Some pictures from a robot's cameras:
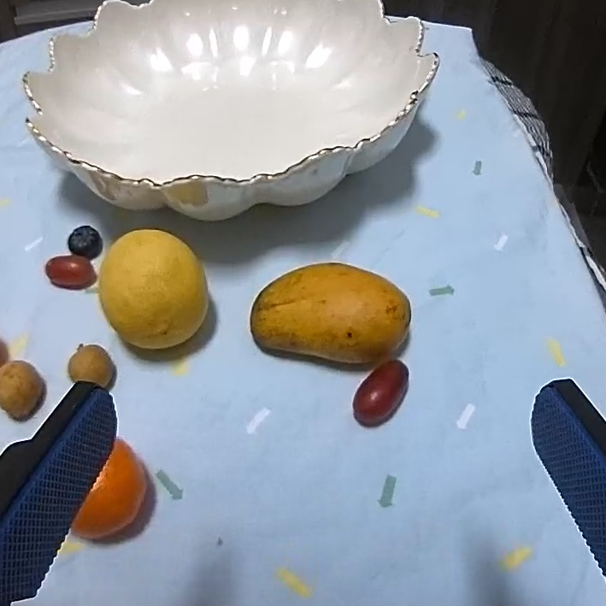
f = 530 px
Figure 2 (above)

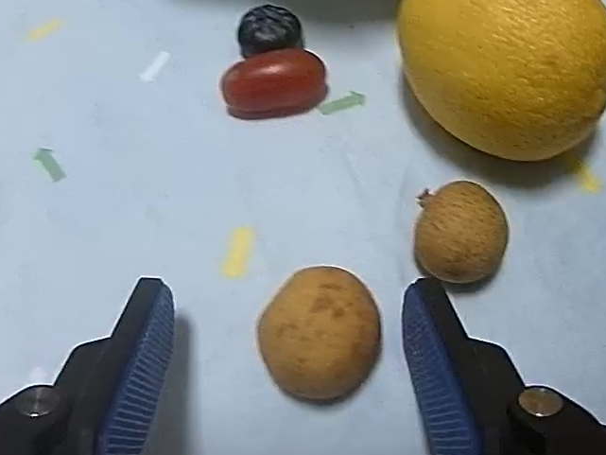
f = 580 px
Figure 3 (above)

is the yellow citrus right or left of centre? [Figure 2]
left
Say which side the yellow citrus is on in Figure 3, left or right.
right
